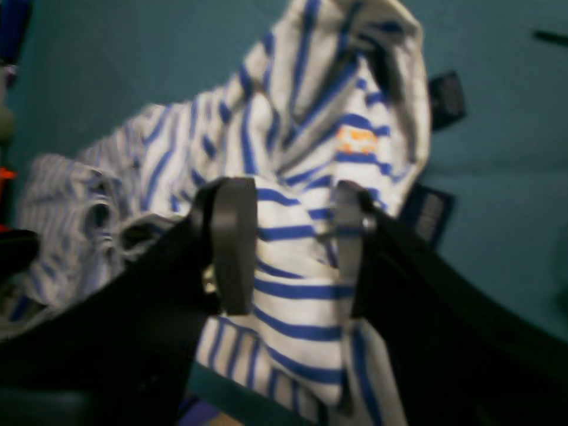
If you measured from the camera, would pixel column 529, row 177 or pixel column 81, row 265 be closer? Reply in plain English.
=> That would be pixel column 529, row 177.
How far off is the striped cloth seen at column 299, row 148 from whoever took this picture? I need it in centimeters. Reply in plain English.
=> About 16.0 cm from the camera.
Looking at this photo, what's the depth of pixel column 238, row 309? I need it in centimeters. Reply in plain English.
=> Roughly 9.6 cm from the viewpoint.
